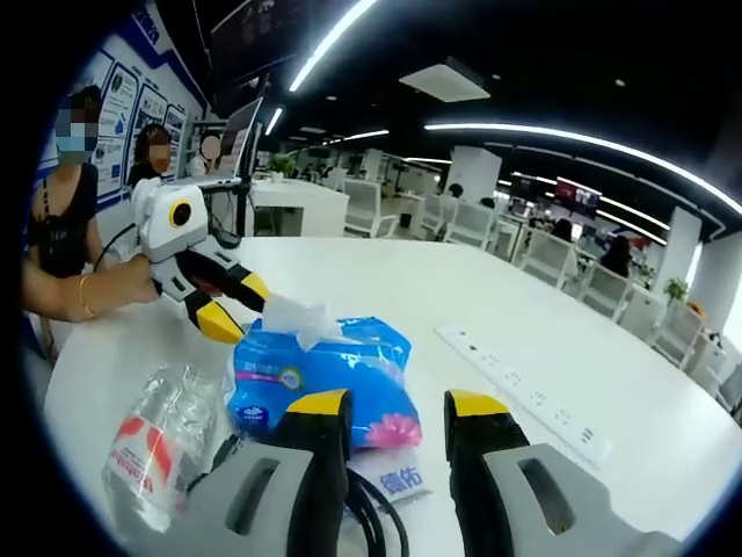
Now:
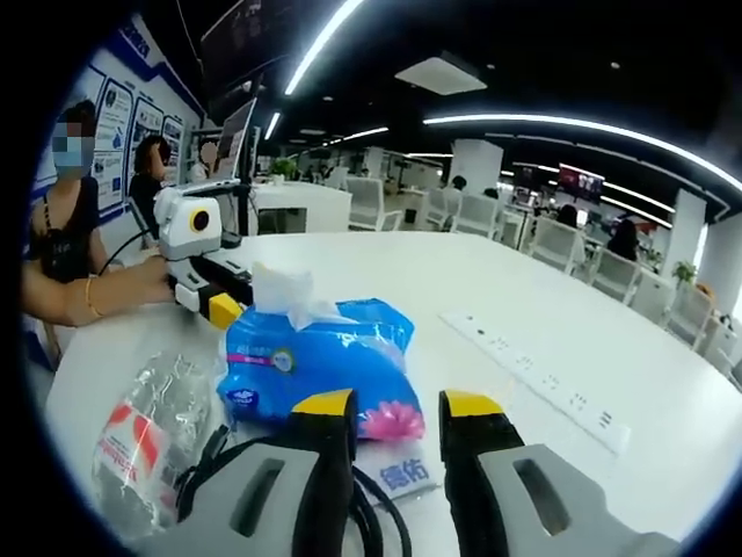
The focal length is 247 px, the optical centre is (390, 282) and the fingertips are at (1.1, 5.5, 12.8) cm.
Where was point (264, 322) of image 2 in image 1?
[272, 341]
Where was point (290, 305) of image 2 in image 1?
[300, 328]
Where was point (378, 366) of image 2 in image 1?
[381, 384]
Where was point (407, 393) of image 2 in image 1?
[407, 406]
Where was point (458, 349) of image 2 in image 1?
[451, 364]
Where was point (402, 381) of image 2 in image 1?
[403, 396]
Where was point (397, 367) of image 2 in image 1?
[398, 385]
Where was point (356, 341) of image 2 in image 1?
[361, 362]
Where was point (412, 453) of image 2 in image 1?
[408, 461]
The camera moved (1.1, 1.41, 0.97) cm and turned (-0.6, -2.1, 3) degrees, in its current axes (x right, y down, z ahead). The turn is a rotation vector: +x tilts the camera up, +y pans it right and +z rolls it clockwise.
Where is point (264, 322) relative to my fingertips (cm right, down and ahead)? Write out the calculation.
Same point in image 1: (272, 341)
Lens distortion: too large to triangulate
Estimated depth ~ 13.6 cm
Right of the camera ~ -7.7 cm
Down from the camera ~ 2.4 cm
From the fingertips = (right, down, depth) - fingertips = (-7.7, 2.4, 13.6) - (1.1, 5.5, 12.8) = (-8.8, -3.1, 0.8) cm
Between the fingers? no
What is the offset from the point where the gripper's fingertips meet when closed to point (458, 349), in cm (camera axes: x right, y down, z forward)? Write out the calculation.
Same point in image 1: (451, 364)
Lens distortion: small
Without the rotation = (451, 364) rotated by (0.6, 2.1, -3) degrees = (465, 358)
Disparity in y = 358 - 349 = 9 px, too small to triangulate
Estimated depth ~ 27.3 cm
Right of the camera ~ 8.0 cm
Down from the camera ~ 7.8 cm
From the fingertips = (right, down, depth) - fingertips = (8.0, 7.8, 27.3) - (1.1, 5.5, 12.8) = (6.9, 2.3, 14.5) cm
Between the fingers? no
